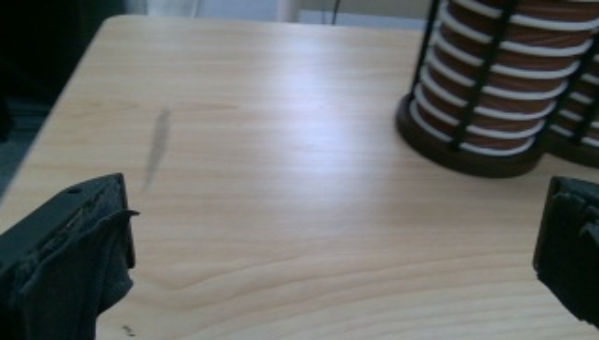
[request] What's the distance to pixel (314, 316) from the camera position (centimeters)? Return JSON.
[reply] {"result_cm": 17.7}
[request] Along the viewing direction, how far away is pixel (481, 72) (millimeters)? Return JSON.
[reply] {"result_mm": 241}
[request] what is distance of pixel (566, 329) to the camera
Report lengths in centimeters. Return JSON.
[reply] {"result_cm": 18.6}
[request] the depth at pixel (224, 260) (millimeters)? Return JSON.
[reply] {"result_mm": 195}
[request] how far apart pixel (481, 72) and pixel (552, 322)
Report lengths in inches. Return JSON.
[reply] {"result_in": 5.4}
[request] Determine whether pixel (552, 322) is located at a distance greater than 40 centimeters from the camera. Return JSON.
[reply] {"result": false}
